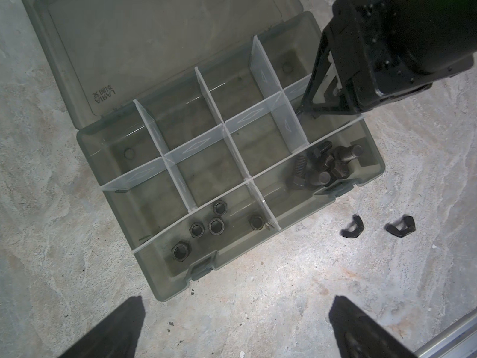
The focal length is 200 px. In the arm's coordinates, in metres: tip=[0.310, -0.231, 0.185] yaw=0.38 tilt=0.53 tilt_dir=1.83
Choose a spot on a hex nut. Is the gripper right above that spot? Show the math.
Hex nut: at (216, 226)
Going straight down, the gripper lands at: (231, 236)
Gap right in the picture: about -0.019 m
Gap up in the picture: about 0.012 m
Picture right, in the arm's axes = (cos(yaw), sin(yaw)) = (cos(0.38), sin(0.38)) = (0.929, 0.371)
Picture up, in the arm's axes = (-sin(yaw), cos(yaw)) = (-0.371, 0.929)
Move = gap right * picture right + gap up * picture up = -0.019 * (0.929, 0.371) + 0.012 * (-0.371, 0.929) = (-0.022, 0.004) m
Goal = tip + move = (0.310, -0.231) + (-0.022, 0.004) = (0.288, -0.227) m
Length of the move = sqrt((-0.022)^2 + 0.004^2) = 0.022 m
Lined up (within 0.02 m)? 0.022 >= 0.02, so no
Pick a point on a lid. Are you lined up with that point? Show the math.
Lid: at (116, 46)
Going straight down, the gripper lands at: (231, 236)
Gap right in the picture: about -0.148 m
Gap up in the picture: about 0.235 m
Picture right, in the arm's axes = (cos(yaw), sin(yaw)) = (cos(0.38), sin(0.38)) = (0.929, 0.371)
Picture up, in the arm's axes = (-sin(yaw), cos(yaw)) = (-0.371, 0.929)
Move = gap right * picture right + gap up * picture up = -0.148 * (0.929, 0.371) + 0.235 * (-0.371, 0.929) = (-0.225, 0.163) m
Goal = tip + move = (0.310, -0.231) + (-0.225, 0.163) = (0.085, -0.068) m
Length of the move = sqrt((-0.225)^2 + 0.163^2) = 0.278 m
Lined up (within 0.02 m)? 0.278 >= 0.02, so no
